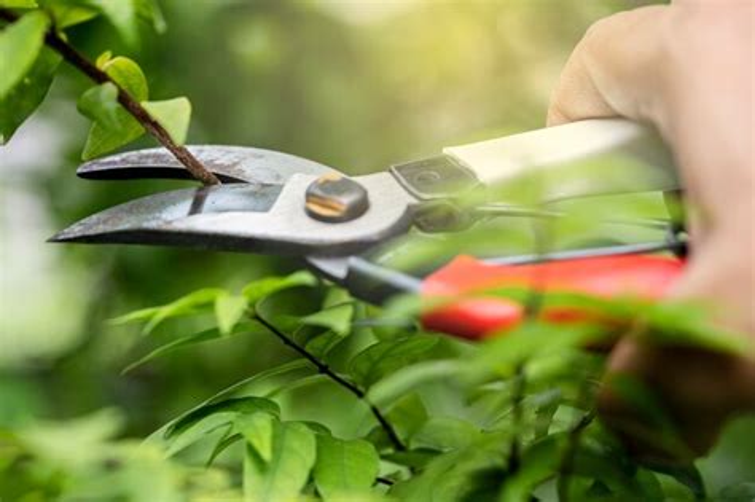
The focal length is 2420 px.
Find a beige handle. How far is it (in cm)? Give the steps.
Pixel: (575, 160)
Edge pixels: (443, 150), (672, 161)
Size in pixels = sqrt((672 - 443)^2 + (161 - 150)^2) = 229 px
Real size: about 6.4 cm
Depth = focal length * real size / size in pixels = 2420 * 6.4 / 229 = 67.6 cm
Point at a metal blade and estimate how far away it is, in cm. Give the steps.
Pixel: (249, 219)
Edge pixels: (54, 238), (408, 215)
Size in pixels = sqrt((408 - 54)^2 + (238 - 215)^2) = 355 px
Real size: about 10.0 cm
Depth = focal length * real size / size in pixels = 2420 * 10.0 / 355 = 68.2 cm
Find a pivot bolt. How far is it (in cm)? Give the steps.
Pixel: (335, 198)
Edge pixels: (305, 196), (368, 201)
Size in pixels = sqrt((368 - 305)^2 + (201 - 196)^2) = 63 px
Real size: about 1.8 cm
Depth = focal length * real size / size in pixels = 2420 * 1.8 / 63 = 69.1 cm
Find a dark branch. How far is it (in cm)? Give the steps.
Pixel: (336, 380)
Edge pixels: (255, 314), (405, 447)
Size in pixels = sqrt((405 - 255)^2 + (447 - 314)^2) = 200 px
Real size: about 6.0 cm
Depth = focal length * real size / size in pixels = 2420 * 6.0 / 200 = 72.6 cm
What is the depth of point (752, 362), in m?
0.587
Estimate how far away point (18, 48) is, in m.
0.629
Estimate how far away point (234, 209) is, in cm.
68.7
